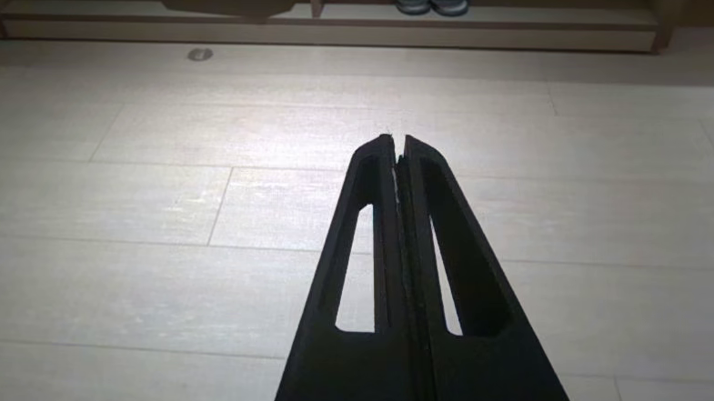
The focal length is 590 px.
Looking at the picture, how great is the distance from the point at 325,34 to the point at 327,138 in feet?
1.150

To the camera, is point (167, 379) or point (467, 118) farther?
point (467, 118)

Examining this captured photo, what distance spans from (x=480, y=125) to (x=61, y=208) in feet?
2.660

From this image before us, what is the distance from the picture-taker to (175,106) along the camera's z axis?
1.249 m

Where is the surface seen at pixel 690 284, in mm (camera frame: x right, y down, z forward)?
(514, 128, 920)

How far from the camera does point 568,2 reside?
4.639 ft

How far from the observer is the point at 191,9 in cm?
141.3

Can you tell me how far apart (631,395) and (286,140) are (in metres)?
0.732

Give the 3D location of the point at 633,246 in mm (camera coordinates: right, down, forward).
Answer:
(451, 75, 973)

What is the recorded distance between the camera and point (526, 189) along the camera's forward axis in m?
1.071

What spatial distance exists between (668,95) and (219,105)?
0.964 meters

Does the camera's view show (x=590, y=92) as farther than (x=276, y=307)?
Yes

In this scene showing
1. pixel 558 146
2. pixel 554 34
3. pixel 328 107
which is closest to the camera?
pixel 558 146

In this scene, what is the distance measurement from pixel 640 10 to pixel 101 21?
50.66 inches

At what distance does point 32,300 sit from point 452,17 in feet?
3.415

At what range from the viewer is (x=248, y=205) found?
104.3 cm

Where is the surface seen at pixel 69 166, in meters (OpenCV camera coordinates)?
(-0.552, -0.065, 1.118)

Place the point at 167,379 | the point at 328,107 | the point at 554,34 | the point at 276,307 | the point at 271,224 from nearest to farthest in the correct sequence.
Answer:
the point at 167,379 < the point at 276,307 < the point at 271,224 < the point at 328,107 < the point at 554,34

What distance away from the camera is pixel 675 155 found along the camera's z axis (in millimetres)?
1134

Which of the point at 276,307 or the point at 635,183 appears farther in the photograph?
the point at 635,183

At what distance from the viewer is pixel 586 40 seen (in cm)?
136.9

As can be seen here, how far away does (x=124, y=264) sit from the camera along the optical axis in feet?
3.120

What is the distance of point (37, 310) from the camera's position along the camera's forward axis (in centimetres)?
89.1
